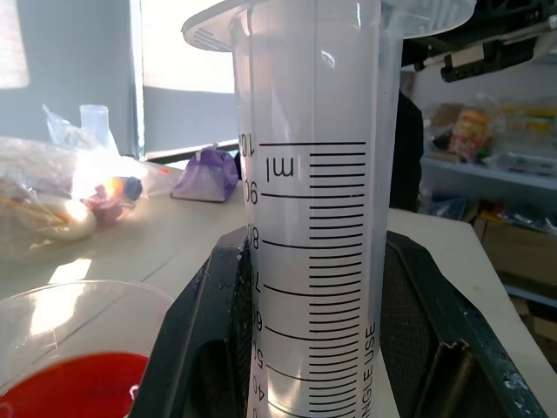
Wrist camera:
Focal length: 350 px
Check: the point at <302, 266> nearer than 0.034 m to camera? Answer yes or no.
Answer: No
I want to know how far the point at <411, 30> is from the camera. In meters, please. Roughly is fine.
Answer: 0.07 m
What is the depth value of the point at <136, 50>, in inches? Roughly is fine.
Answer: 41 in
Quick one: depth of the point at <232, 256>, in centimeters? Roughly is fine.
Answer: 8 cm
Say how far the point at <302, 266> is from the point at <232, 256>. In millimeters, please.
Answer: 16 mm
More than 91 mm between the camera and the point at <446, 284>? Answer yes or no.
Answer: No
